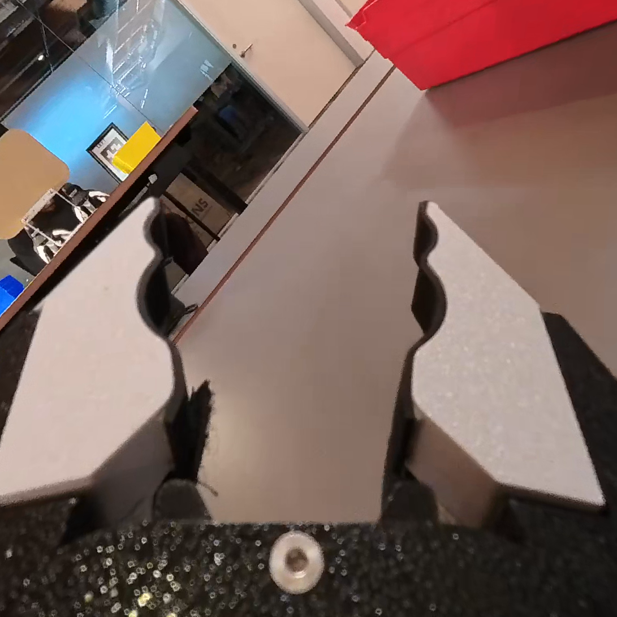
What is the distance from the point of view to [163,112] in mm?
3683

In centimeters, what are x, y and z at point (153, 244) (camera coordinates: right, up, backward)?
(-3.6, 1.6, -10.4)

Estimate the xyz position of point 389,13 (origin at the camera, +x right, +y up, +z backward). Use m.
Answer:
(0.069, 0.254, -0.360)

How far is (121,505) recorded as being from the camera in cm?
7.0

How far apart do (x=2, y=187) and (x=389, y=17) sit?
1.544 meters

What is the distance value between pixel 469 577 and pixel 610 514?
0.077 ft

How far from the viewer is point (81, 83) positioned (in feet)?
11.088

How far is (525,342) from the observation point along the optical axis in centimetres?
8.5

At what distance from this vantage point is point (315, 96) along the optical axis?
4236 millimetres

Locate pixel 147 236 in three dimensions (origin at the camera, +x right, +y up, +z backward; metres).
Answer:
(-0.039, 0.018, -0.106)

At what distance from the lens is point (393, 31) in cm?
38.0

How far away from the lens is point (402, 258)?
288 millimetres

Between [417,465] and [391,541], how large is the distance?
25 millimetres

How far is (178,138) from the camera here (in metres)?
1.719

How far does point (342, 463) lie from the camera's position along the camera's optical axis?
22.1 centimetres
